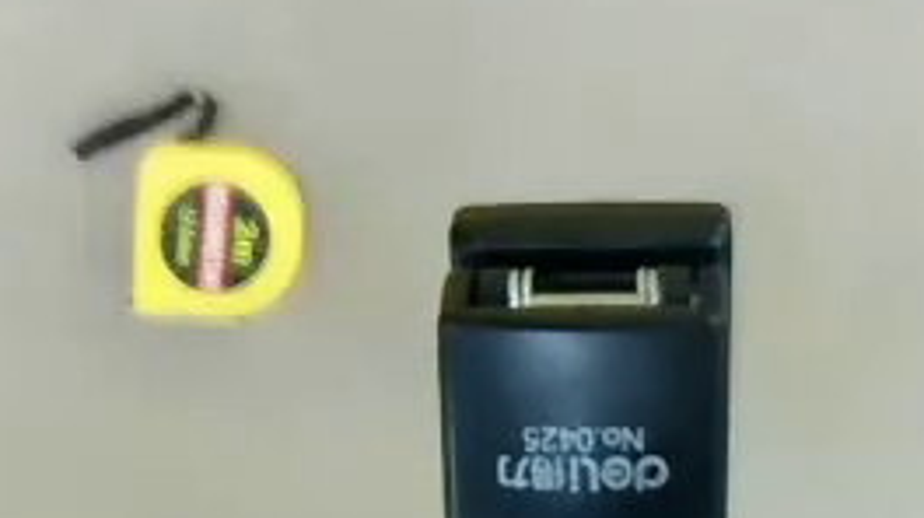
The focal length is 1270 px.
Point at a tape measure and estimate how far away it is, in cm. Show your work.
Position in the image: (218, 236)
Endpoints: (218, 141), (218, 320)
Apparent size = 320 - 141 = 179 px
Physical size ≈ 6.1 cm
Depth = focal length × physical size / apparent size = 1270 × 6.1 / 179 = 43.3 cm
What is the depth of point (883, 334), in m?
0.49
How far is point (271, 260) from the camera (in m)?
0.42
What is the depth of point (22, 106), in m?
0.41
